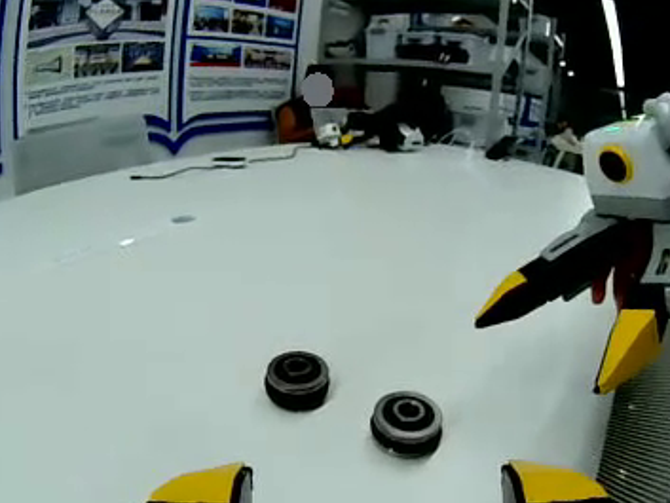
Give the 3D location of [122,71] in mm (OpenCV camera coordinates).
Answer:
(-1156, -977, 1800)

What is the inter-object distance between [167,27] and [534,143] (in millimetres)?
3216

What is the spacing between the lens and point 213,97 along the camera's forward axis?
90.36 inches

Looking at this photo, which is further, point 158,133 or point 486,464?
point 158,133

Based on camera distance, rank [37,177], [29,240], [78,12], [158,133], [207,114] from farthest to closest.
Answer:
1. [207,114]
2. [158,133]
3. [78,12]
4. [37,177]
5. [29,240]

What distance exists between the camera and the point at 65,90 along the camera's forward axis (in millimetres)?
1600

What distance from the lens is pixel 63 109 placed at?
5.353ft

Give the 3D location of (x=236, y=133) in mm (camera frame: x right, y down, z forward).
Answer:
(-651, -769, 2509)

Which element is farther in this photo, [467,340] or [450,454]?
[467,340]

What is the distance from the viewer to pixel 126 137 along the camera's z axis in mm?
1031

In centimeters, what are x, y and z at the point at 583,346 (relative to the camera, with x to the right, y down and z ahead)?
(22.9, 8.5, 31.4)

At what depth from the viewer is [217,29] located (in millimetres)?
2124

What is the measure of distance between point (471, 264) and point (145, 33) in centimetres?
218.0

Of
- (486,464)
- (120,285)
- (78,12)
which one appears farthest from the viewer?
(78,12)

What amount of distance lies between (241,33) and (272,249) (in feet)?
7.56

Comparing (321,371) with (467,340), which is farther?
(467,340)

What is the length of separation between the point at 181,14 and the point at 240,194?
186.0 centimetres

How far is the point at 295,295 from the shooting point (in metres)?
0.39

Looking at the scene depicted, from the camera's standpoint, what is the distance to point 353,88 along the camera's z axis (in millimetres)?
3075

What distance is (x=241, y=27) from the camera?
223.7 cm

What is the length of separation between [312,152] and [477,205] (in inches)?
26.22

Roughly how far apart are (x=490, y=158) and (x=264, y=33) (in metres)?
1.78

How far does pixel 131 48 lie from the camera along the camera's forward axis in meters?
1.78
